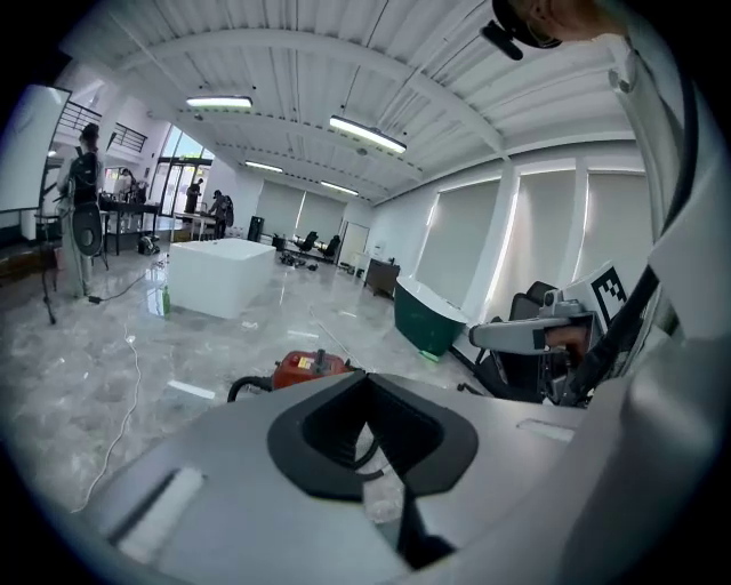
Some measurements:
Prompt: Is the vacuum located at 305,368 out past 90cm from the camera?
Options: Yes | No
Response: No

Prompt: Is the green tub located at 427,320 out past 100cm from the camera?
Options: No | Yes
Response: Yes

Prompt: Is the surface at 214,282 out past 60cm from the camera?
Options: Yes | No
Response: Yes

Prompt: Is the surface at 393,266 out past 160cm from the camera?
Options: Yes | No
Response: Yes

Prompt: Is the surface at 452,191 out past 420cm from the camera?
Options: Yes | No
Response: No

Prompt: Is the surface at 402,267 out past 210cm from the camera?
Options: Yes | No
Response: Yes

